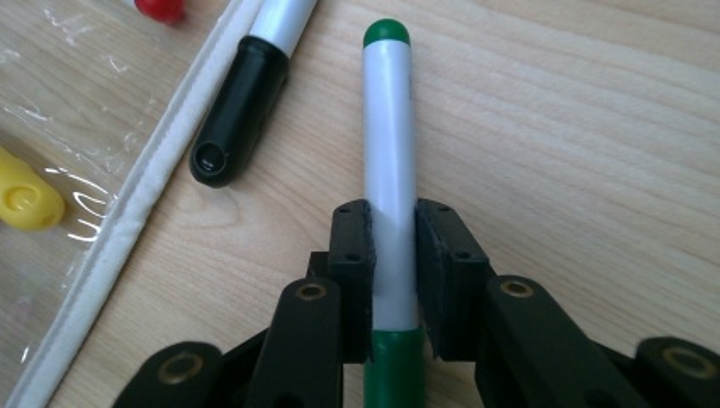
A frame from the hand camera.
How far away from the viewer does the black marker located at [241, 102] sit? Looks like 4.4 inches.
How far away from the viewer does the surface at [654, 293] sit? Looks like 4.1 inches.
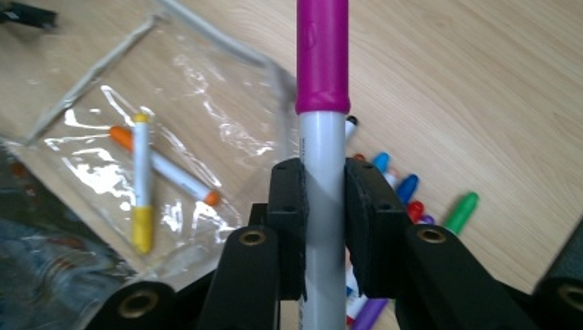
How far away from the viewer does the pink-capped marker located at [322, 118] sit? Looks like 3.8 inches.
How far away from the viewer does the surface at [294, 286] sit? Looks like 2.9 inches.
